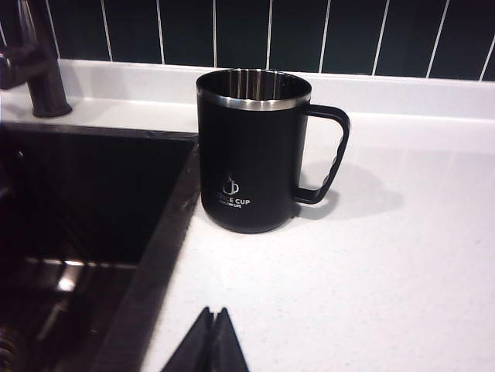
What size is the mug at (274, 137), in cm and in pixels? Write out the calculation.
Real size ≈ 12.8 cm
Opposite edges: (271, 70), (278, 225)
Size in pixels = √((278 - 271)² + (225 - 70)²) = 155 px
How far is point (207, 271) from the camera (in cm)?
24.4
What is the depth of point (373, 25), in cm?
48.1
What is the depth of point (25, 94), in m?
0.535
